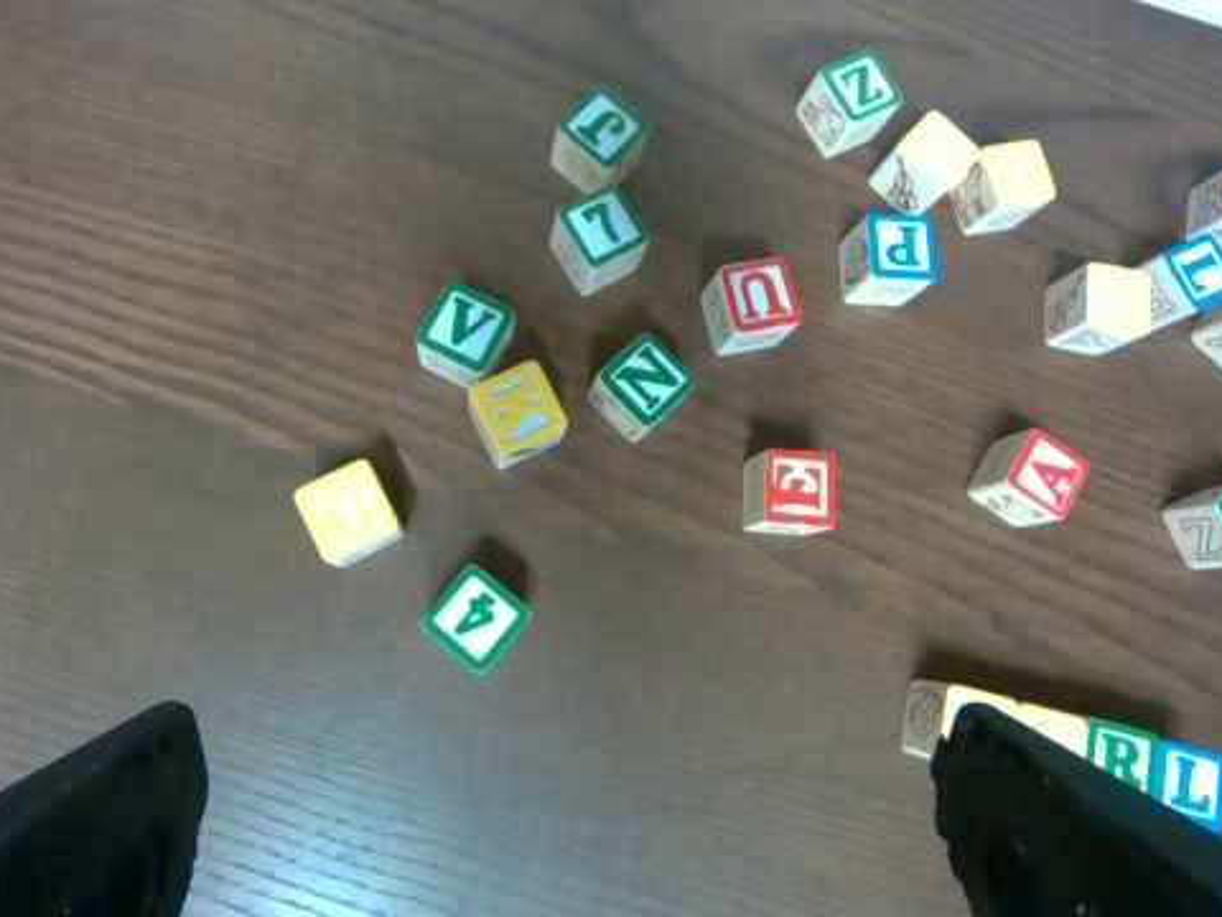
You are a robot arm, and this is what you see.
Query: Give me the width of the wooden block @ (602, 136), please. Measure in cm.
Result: Probably around 3.4 cm.
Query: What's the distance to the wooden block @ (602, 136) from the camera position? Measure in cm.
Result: It's about 34.9 cm away.
